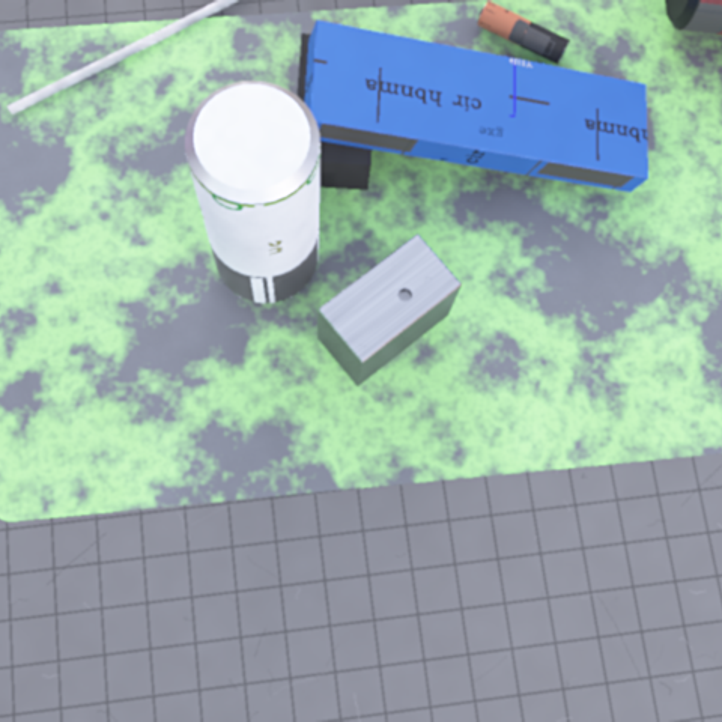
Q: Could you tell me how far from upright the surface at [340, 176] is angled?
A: 0 degrees
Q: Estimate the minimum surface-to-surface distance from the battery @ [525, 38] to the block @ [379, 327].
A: 14 cm
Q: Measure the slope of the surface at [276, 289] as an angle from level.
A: 90 degrees
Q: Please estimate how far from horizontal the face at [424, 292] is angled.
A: 0 degrees
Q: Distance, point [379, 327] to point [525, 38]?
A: 20 cm
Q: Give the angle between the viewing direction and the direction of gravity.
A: 15 degrees
